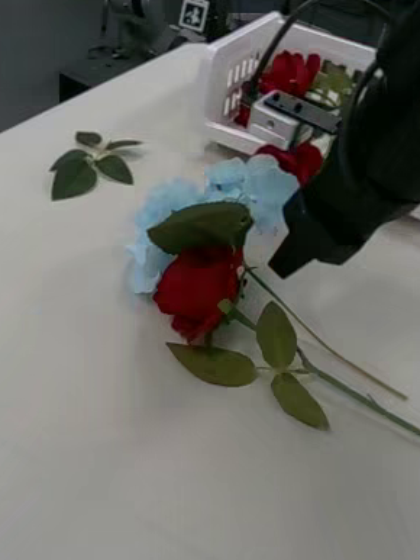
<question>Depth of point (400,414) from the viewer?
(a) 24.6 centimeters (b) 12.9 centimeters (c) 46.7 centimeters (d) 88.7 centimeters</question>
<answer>(c)</answer>
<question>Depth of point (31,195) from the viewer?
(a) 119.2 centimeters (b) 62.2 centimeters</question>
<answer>(b)</answer>
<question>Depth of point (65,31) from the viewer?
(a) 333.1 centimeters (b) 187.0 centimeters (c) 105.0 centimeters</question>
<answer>(a)</answer>
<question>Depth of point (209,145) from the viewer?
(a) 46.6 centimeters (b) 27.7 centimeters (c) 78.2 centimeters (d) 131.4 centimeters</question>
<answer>(c)</answer>
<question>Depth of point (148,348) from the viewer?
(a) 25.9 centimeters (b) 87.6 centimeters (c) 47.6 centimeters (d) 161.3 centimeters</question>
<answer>(c)</answer>
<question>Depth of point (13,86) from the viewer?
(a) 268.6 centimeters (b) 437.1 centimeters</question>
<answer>(a)</answer>
